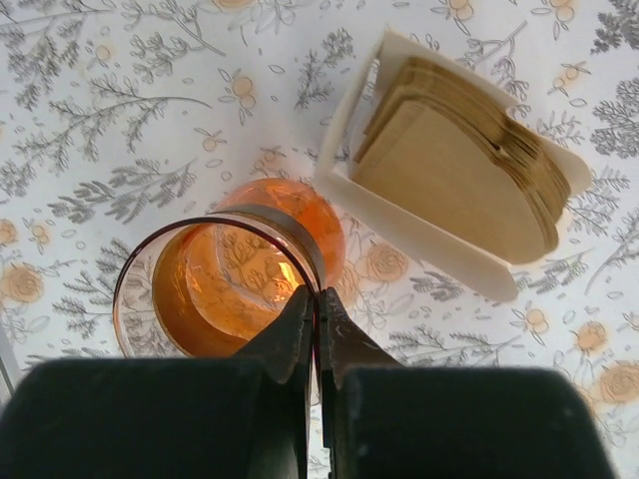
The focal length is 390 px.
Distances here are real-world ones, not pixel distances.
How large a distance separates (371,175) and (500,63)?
0.106 m

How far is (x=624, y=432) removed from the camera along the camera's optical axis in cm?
26.1

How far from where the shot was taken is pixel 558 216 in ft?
0.577

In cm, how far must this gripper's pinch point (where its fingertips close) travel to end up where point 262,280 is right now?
12.1

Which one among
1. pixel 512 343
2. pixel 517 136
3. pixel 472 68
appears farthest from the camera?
pixel 512 343

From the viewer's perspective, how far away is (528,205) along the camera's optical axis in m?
0.151

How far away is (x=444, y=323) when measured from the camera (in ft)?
0.850

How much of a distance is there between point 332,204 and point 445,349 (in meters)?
0.124

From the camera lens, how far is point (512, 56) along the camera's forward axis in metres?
0.230

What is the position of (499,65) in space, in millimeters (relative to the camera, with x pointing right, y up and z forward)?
(107, 107, 231)

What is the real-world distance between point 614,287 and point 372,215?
162 millimetres

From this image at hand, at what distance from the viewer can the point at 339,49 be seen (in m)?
0.237

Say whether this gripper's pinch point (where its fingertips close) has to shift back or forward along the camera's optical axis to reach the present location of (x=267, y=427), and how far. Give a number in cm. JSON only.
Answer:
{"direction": "back", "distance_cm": 10.3}

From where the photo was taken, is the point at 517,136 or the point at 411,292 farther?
the point at 411,292

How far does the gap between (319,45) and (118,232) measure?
0.182m

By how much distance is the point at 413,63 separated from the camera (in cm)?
12.8

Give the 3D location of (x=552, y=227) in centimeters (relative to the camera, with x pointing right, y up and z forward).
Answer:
(10.0, 0.7, 16.7)

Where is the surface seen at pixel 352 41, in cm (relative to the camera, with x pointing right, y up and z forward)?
(1.9, 12.3, 23.6)

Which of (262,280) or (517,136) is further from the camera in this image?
(262,280)

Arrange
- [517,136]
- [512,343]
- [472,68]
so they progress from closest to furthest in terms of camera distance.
[517,136] < [472,68] < [512,343]

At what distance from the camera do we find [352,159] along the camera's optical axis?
0.241 meters

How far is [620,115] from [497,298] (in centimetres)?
13.2

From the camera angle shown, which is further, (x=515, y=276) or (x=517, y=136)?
(x=515, y=276)

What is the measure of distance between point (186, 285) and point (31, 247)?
176 millimetres

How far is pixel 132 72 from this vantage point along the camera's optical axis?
0.249 metres

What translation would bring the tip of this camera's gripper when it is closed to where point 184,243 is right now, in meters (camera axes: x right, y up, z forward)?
(-0.056, 0.019, 0.016)

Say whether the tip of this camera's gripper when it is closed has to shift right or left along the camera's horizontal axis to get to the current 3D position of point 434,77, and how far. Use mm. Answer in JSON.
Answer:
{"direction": "right", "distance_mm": 40}
